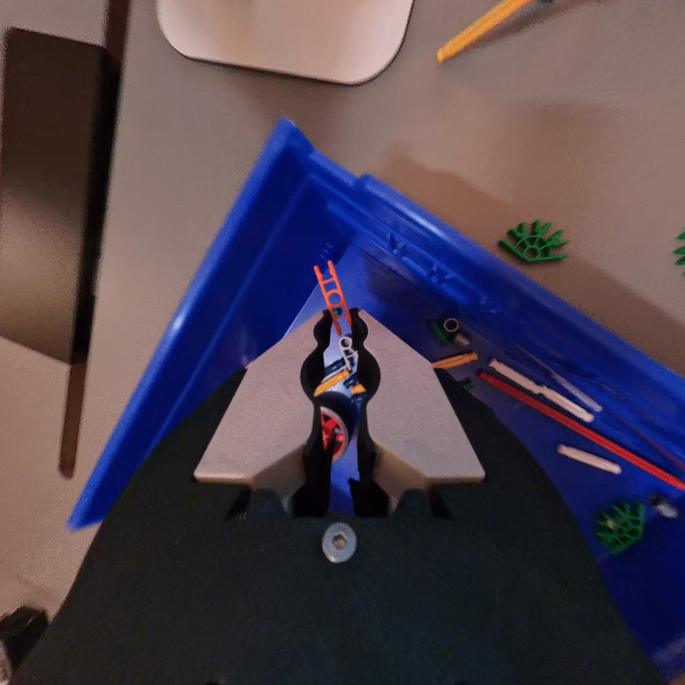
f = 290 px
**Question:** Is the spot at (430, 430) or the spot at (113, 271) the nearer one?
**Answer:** spot at (430, 430)

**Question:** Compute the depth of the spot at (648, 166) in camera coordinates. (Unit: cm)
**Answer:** 15.8

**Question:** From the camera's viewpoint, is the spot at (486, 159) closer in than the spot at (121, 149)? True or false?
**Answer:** true

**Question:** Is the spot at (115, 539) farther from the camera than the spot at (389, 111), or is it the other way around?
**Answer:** spot at (389, 111)

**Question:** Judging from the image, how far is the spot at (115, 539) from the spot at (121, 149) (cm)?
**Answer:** 28.0

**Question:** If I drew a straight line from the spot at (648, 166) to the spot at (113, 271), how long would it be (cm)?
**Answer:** 36.9

